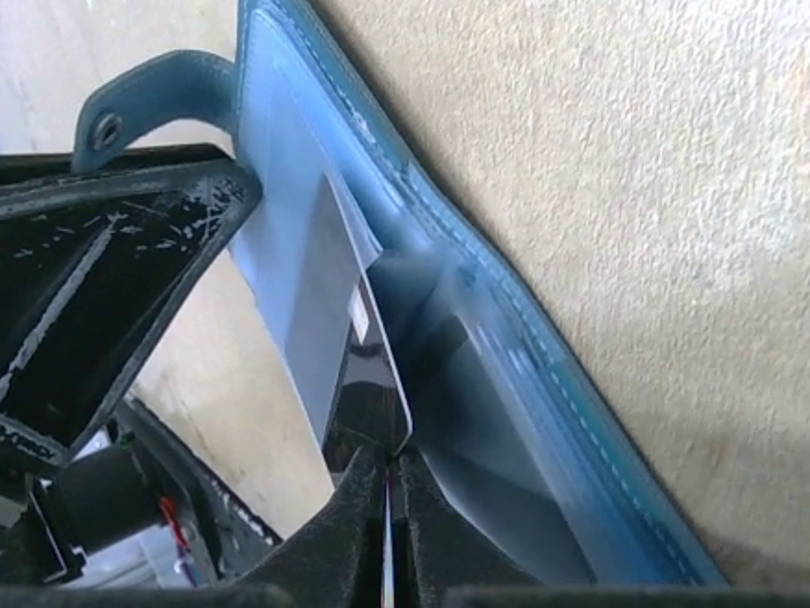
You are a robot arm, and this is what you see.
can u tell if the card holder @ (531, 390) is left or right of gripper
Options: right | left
right
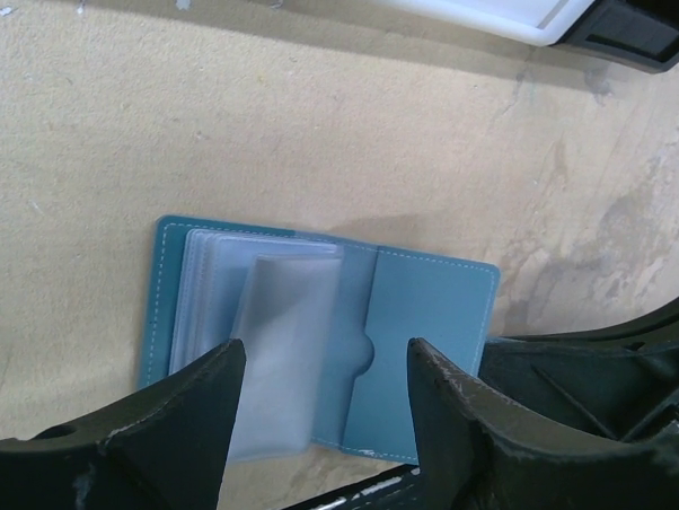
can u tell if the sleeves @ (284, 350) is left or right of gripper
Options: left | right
left
